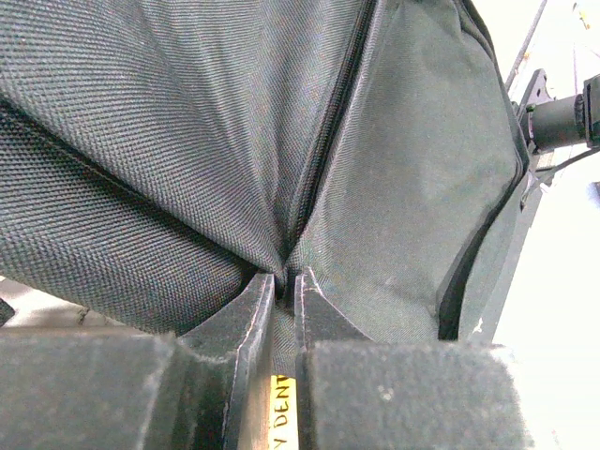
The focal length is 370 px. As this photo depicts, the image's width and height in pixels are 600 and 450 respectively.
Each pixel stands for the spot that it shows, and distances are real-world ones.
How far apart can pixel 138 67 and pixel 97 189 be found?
0.123 ft

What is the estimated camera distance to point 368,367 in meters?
0.032

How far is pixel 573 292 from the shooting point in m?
0.571

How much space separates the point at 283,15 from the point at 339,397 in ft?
0.590

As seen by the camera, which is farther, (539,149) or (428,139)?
(539,149)

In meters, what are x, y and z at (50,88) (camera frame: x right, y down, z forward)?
(-0.061, -0.034, 0.088)

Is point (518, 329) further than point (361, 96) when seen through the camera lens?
Yes

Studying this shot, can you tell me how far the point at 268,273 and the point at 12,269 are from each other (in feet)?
0.244

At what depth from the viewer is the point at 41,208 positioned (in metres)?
0.090

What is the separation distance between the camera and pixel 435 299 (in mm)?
276

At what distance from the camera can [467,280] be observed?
29.0 cm

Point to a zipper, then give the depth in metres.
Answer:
[330,123], 0.181 metres

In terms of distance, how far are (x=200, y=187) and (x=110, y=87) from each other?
0.036 metres

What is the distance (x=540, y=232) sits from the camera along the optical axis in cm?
51.7

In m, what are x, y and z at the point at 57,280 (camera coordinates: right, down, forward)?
(-0.064, 0.013, 0.095)

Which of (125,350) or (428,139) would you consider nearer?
(125,350)

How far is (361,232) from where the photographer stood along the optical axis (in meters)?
0.206

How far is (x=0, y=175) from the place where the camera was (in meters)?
0.085
